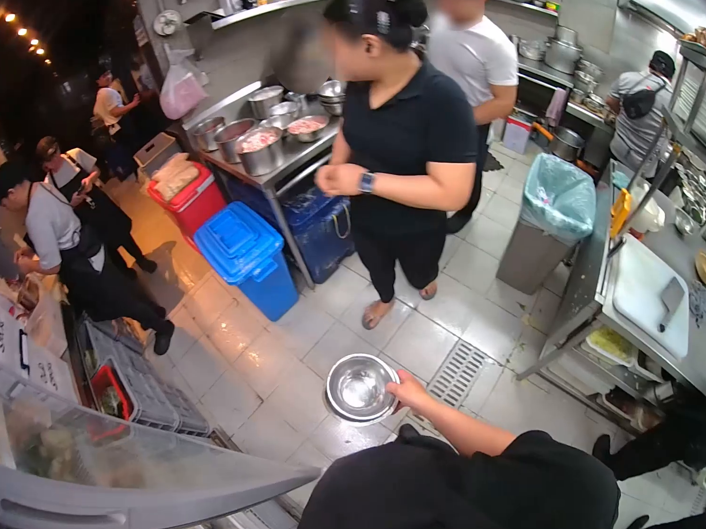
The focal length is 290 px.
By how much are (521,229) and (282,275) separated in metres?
1.248

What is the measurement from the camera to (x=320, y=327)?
64.04 inches

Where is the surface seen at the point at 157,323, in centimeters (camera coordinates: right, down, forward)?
(-140.8, 41.4, 171.0)

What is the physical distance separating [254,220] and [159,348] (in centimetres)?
118.4

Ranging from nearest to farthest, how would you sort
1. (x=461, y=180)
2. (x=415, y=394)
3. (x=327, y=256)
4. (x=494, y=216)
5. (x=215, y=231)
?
(x=415, y=394) < (x=461, y=180) < (x=215, y=231) < (x=327, y=256) < (x=494, y=216)

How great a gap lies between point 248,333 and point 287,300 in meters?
0.361

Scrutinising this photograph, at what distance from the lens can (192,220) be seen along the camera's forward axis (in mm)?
1583

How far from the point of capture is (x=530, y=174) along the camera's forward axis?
4.011 feet

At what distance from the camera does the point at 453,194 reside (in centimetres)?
64.8

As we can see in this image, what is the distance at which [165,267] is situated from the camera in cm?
212.9

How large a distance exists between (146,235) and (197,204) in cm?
139.4

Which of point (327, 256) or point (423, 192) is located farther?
point (327, 256)

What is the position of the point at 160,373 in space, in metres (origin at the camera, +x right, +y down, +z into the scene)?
(-1.264, 0.700, 1.492)

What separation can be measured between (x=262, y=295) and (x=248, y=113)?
1051mm

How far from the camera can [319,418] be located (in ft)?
4.393

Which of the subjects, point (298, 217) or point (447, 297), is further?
point (447, 297)

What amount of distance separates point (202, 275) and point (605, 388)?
2.620 metres

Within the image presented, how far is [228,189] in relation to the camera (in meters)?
1.700

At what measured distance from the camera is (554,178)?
128.7 centimetres

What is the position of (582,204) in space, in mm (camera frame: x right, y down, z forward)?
(1175, -317, 1127)

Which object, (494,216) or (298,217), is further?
(494,216)

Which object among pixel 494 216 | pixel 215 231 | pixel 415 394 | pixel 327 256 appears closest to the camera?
pixel 415 394

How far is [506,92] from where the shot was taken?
2.950ft
